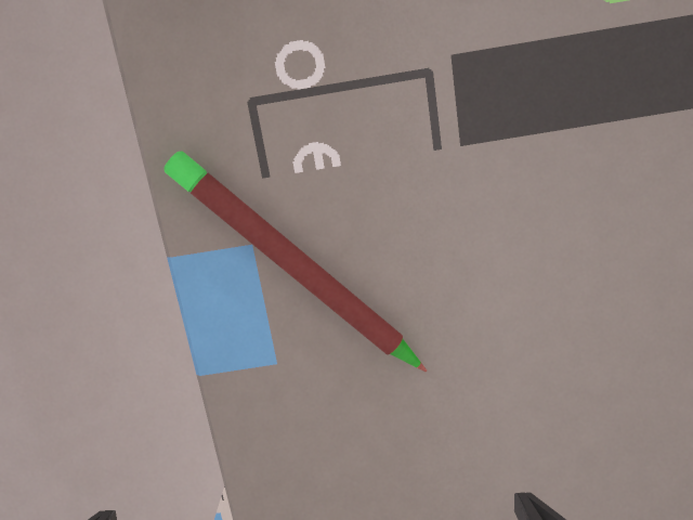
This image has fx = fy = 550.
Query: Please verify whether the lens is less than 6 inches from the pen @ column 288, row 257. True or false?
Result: false
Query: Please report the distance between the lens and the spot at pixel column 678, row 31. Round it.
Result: 8 inches
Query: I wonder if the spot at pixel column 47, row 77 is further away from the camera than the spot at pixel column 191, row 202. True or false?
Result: true
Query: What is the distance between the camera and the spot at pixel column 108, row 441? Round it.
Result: 26 inches
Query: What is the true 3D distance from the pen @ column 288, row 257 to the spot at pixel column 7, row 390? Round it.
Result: 16 inches
